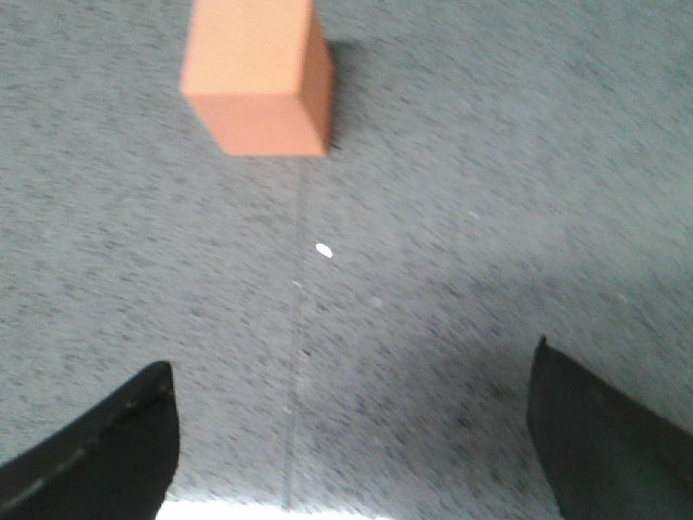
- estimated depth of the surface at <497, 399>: 26 centimetres
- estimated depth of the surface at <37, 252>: 32 centimetres
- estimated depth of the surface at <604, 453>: 9 centimetres
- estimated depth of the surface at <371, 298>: 28 centimetres
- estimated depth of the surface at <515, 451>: 25 centimetres
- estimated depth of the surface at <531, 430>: 12 centimetres
